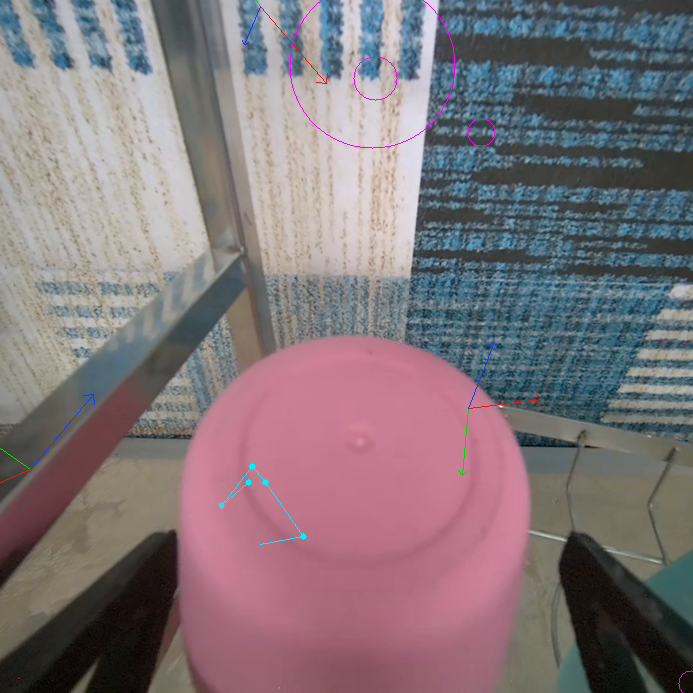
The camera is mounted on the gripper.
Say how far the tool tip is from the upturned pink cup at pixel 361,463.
4.3 centimeters
